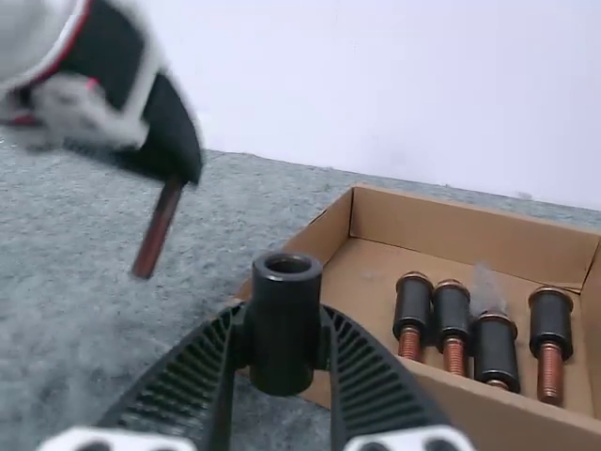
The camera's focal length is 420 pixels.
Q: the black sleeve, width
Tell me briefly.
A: I'd say 0.020 meters.
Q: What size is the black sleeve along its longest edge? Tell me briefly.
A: Best guess, 0.038 meters.
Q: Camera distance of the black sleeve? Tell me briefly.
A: Looks like 0.106 meters.
